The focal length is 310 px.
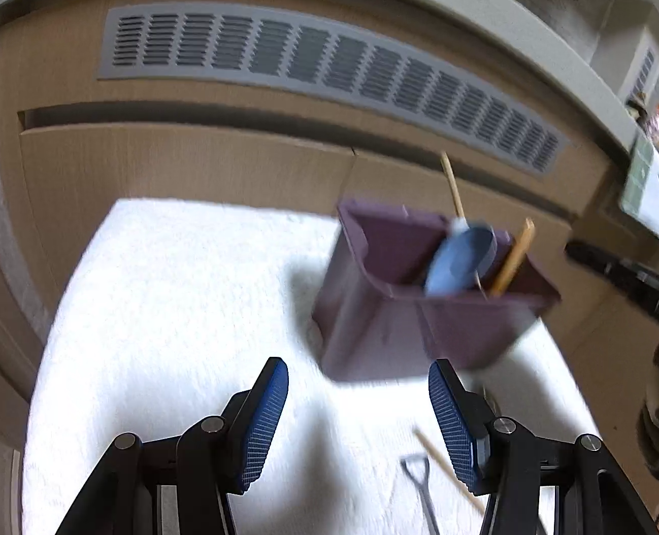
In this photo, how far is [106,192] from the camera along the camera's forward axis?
305 millimetres

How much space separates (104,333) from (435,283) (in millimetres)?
258

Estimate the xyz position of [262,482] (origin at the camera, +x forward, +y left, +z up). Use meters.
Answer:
(0.155, 0.044, -0.130)

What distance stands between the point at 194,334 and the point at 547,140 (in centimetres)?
48.0

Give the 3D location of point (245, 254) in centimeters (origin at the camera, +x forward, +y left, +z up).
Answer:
(30.1, 8.3, 1.3)

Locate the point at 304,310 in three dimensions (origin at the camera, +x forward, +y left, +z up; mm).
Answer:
(269, 22, -37)

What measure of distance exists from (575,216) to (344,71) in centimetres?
48.0

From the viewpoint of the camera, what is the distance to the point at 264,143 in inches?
12.37

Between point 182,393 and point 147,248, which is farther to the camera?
point 147,248

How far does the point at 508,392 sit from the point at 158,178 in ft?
1.459

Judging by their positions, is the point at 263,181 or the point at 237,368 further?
the point at 263,181

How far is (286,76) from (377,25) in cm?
10.4

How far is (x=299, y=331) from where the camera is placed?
252 millimetres

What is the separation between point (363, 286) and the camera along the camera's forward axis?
0.164 m

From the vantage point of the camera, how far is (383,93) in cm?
28.6

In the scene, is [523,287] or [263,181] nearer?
[523,287]

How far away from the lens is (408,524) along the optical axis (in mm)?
149

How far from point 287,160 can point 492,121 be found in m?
0.251

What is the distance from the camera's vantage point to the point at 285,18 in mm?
221

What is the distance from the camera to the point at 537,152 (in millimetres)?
345

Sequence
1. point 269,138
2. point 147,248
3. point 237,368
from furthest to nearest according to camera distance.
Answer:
point 269,138 > point 147,248 > point 237,368

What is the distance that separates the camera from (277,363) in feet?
0.367

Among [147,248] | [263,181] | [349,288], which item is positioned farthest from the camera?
[263,181]
